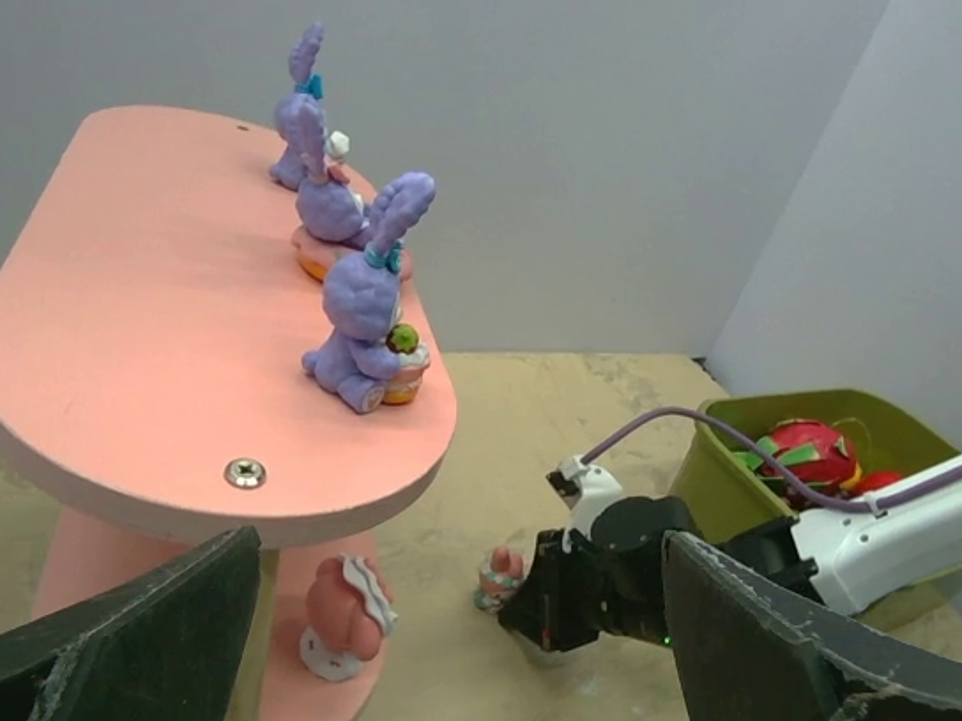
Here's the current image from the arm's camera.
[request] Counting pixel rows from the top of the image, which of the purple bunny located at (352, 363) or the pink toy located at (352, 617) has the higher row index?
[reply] the pink toy
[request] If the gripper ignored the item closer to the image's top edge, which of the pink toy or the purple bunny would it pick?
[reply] the pink toy
